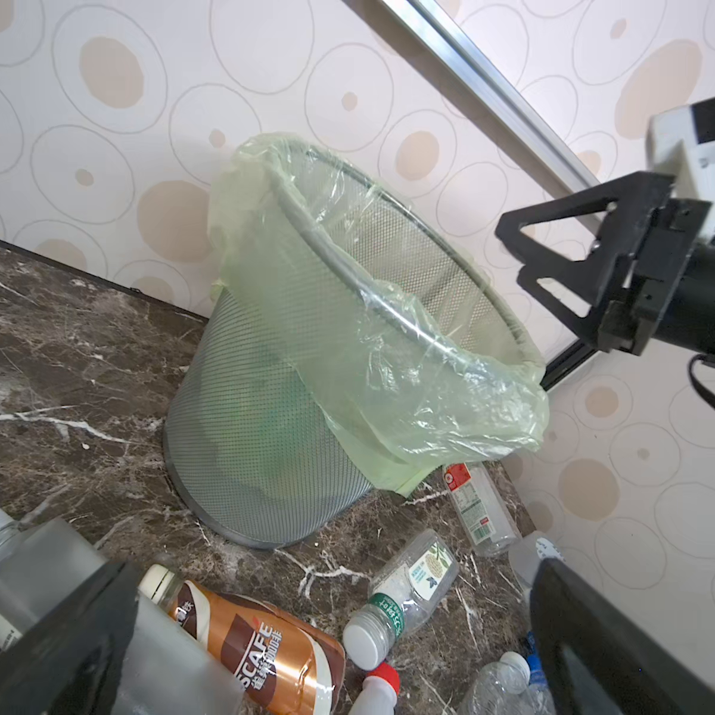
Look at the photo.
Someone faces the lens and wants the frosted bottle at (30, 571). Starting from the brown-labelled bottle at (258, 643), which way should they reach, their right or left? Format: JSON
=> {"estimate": "right"}
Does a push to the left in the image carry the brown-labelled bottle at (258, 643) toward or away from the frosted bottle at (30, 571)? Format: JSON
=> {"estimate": "toward"}
